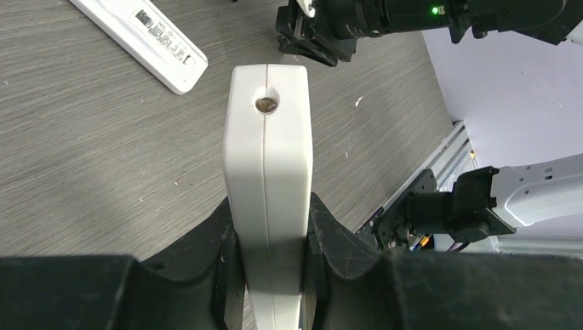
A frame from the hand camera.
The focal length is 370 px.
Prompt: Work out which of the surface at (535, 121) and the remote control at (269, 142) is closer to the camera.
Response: remote control at (269, 142)

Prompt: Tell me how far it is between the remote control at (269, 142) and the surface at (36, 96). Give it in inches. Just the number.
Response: 10.2

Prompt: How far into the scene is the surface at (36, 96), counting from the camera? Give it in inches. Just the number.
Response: 10.2

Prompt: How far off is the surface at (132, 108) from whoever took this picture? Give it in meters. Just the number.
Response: 0.308

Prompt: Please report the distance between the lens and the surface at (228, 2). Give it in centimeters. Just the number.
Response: 39.3

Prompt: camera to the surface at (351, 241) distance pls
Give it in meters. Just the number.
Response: 0.092

